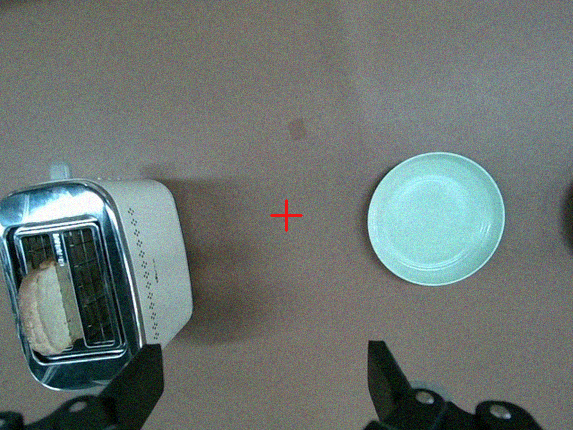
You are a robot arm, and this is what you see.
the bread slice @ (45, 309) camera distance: 14.4 in
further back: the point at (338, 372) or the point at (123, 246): the point at (338, 372)
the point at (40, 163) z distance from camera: 22.4 in
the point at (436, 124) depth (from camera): 20.4 in
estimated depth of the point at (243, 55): 20.8 in
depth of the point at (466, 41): 19.8 in
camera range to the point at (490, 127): 20.2 in
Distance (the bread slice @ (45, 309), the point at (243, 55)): 16.8 in
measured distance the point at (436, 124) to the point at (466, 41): 4.9 in
